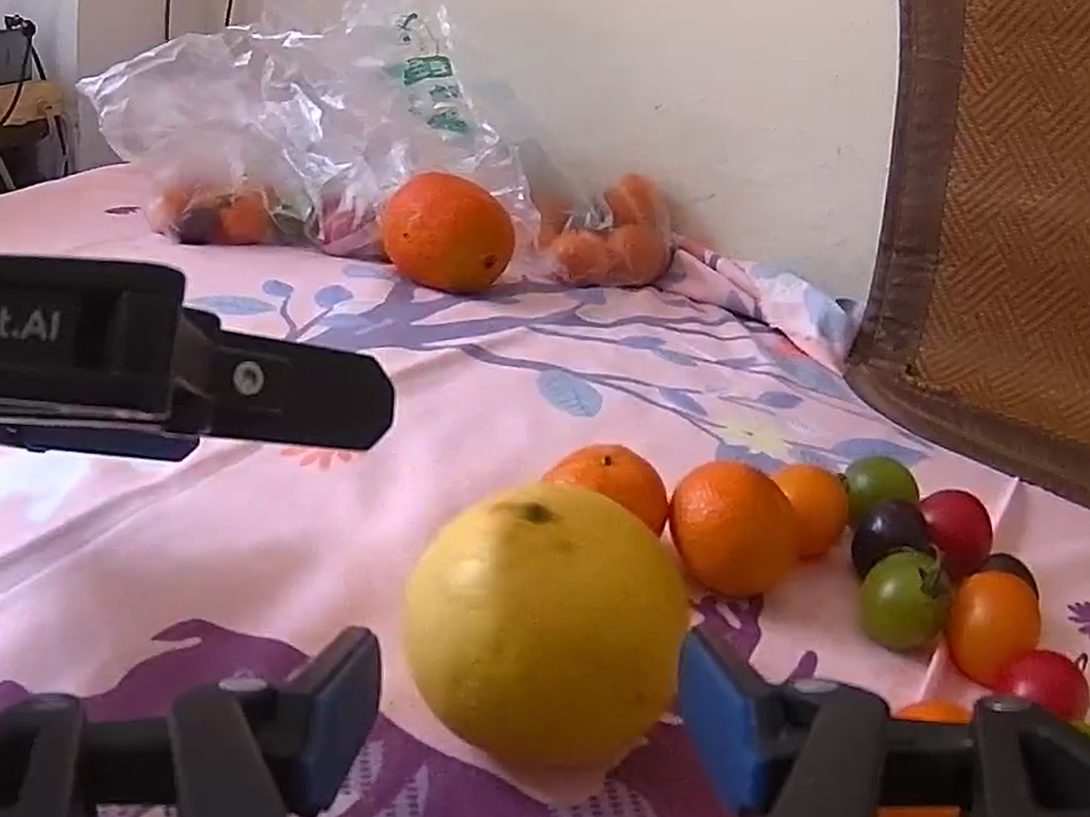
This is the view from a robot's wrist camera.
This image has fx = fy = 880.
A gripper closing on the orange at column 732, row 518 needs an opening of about 3.6 centimeters.
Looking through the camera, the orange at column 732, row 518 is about 24.1 centimeters away.
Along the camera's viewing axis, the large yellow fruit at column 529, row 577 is 15.1 centimeters out.
